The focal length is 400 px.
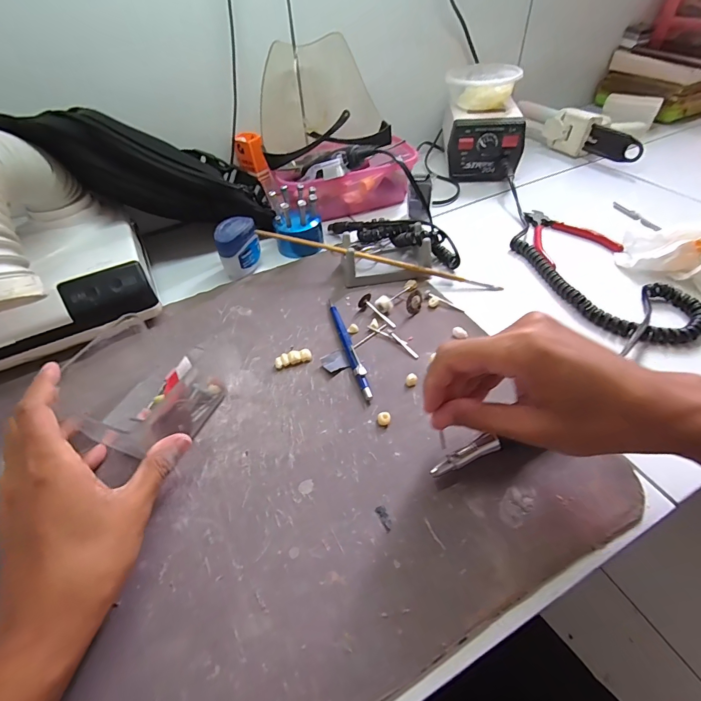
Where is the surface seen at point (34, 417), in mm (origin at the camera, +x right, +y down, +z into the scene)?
(-189, 40, 237)

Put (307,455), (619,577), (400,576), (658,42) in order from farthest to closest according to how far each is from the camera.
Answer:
(619,577)
(658,42)
(307,455)
(400,576)

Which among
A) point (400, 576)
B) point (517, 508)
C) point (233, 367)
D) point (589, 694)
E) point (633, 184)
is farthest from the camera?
point (633, 184)

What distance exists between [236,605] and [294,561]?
40 millimetres

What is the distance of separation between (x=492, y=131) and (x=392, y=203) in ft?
0.558

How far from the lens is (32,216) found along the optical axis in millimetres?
422

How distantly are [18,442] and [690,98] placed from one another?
1.072 meters

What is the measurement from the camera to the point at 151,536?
265 millimetres

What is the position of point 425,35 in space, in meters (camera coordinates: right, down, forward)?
(0.109, -0.457, 0.578)

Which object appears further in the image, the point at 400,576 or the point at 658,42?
the point at 658,42

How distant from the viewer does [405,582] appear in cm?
23.9

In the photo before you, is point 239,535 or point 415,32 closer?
point 239,535

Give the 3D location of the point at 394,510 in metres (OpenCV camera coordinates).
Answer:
(0.030, 0.108, 0.269)

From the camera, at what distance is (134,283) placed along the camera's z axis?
38.2 cm

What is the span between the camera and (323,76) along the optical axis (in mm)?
505

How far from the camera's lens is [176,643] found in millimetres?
225

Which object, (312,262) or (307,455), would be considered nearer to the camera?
(307,455)

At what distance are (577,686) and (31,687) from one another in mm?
510

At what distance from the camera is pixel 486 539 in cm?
25.3

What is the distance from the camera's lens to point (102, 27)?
0.442 meters

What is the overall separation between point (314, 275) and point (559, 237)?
0.311 metres

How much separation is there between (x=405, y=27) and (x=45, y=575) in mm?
740

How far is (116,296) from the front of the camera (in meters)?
0.378
